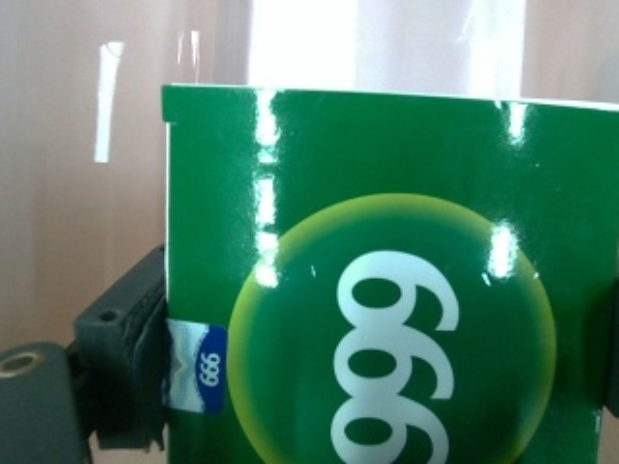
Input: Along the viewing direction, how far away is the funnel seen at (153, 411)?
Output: There isn't a funnel in this view.
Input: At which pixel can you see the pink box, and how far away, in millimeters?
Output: This photo doesn't show any pink box.
